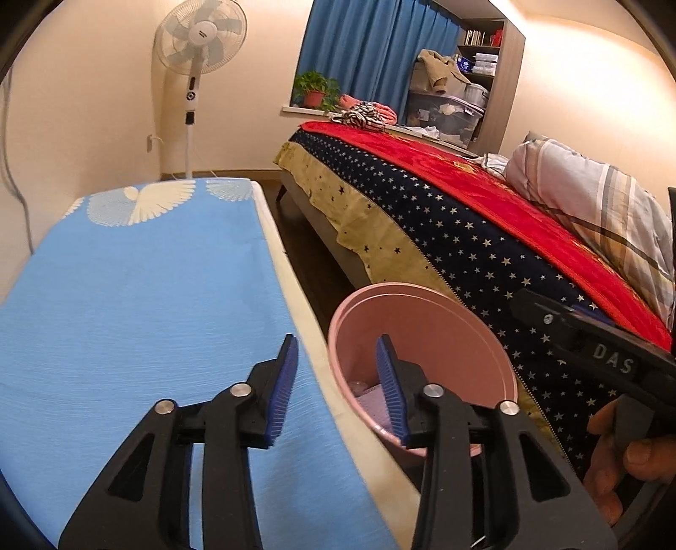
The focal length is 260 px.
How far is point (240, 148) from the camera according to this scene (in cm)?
138.5

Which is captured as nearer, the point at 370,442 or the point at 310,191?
the point at 370,442

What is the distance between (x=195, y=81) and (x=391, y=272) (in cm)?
129.6

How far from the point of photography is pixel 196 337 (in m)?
0.216

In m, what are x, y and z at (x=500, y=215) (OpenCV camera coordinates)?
(0.248, -0.092, 0.335)

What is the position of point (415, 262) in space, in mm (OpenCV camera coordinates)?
(139, -24, 451)

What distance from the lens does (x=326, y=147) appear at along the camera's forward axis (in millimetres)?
763

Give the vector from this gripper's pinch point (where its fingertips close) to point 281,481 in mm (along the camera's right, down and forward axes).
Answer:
(-38, 104, 2)

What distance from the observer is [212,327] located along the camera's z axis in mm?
229

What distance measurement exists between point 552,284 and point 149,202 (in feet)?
2.246

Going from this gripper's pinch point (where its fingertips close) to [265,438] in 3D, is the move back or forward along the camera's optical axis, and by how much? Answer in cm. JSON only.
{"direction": "back", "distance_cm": 6.9}

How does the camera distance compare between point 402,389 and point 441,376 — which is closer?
point 402,389

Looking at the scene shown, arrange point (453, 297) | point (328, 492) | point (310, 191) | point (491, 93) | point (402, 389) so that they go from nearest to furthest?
point (402, 389)
point (328, 492)
point (453, 297)
point (310, 191)
point (491, 93)

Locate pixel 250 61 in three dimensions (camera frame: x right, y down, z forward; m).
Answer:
(-0.503, -1.226, 1.051)

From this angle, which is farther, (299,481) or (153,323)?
(153,323)

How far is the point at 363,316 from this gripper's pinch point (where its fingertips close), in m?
0.222

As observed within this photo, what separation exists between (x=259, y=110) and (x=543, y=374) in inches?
66.91

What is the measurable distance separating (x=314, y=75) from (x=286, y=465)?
2.026 meters

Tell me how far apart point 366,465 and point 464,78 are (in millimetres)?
2964

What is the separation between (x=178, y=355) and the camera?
0.642 ft

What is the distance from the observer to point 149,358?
0.596 feet

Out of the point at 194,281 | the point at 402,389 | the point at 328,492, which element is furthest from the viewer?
the point at 194,281

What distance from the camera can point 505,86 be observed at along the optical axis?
1.693 metres

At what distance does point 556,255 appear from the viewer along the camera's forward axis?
0.258 meters

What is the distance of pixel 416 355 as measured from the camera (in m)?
0.407

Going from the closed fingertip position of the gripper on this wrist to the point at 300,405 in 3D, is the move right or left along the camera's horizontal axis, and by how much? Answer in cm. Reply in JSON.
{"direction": "left", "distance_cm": 2.8}

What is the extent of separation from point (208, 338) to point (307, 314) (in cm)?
10.6
